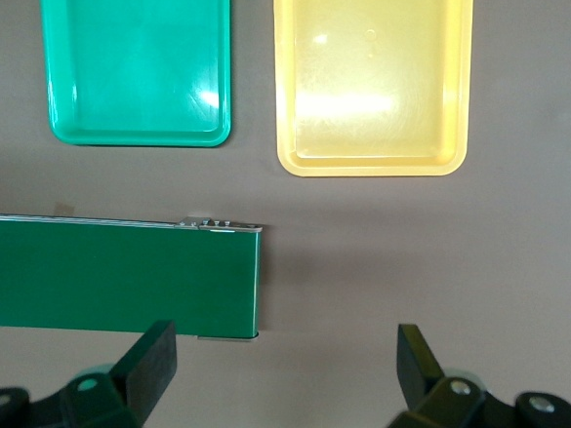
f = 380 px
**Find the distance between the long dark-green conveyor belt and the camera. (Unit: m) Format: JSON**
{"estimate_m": 0.503}

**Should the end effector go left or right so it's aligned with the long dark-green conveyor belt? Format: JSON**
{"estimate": "left"}

